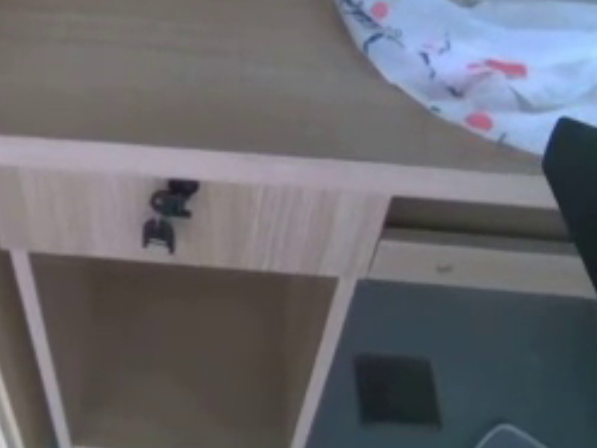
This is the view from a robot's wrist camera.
**Distance of point 220,427 from the lens?**
0.972 m.

**Tell me the distance between the camera and point 25,391.**
0.823 m.

**Please tell me the depth of point 164,437 as seen from the camera.**
0.951 m.

**How far away does point 294,444 sit from the point where this was shot?**
0.882 m.

**Say the depth of point 148,391.**
0.978 m.

**Give the depth of point 350,213 relative to the camera.**
0.570 m.

**how far away is point 485,432 from the camera in this shot**
1.139 m.

